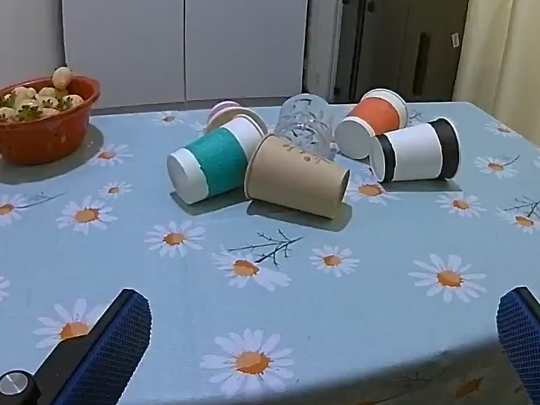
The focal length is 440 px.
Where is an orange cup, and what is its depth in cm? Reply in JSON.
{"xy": [381, 113], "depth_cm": 55.2}
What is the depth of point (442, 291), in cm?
34.4
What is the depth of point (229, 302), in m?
0.317
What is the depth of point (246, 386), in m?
0.248
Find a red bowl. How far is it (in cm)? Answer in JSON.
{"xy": [36, 141], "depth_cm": 43.5}
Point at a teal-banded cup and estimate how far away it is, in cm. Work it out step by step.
Location: (209, 167)
Opposite edges: (174, 187), (265, 135)
Apparent span = sqrt((265 - 174)^2 + (187 - 135)^2) = 105 px
Actual span: about 10.7 cm
Distance = focal length * actual span / apparent span = 440 * 10.7 / 105 = 44.8 cm
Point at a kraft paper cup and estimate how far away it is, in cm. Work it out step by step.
Location: (283, 173)
Opposite edges: (250, 163), (344, 191)
Apparent span = sqrt((344 - 250)^2 + (191 - 163)^2) = 98 px
Actual span: about 9.3 cm
Distance = focal length * actual span / apparent span = 440 * 9.3 / 98 = 41.8 cm
